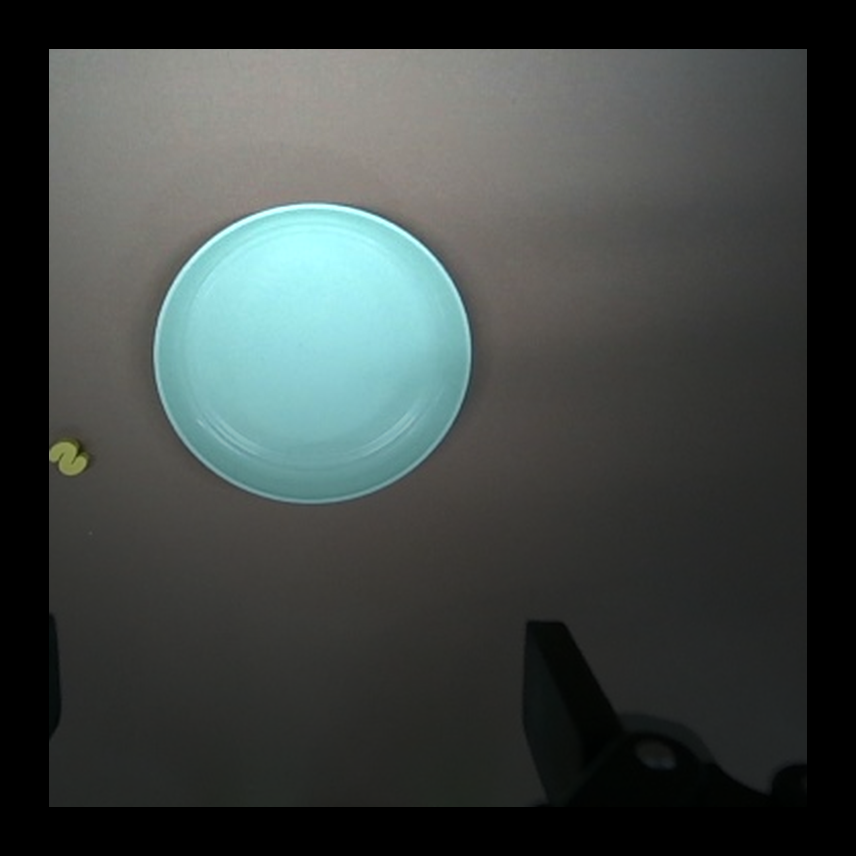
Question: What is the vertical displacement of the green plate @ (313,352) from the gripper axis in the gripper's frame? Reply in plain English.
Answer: Move 0.016 m up.

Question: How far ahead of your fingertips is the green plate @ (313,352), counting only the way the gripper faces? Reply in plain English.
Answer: Around 0.360 m to go.

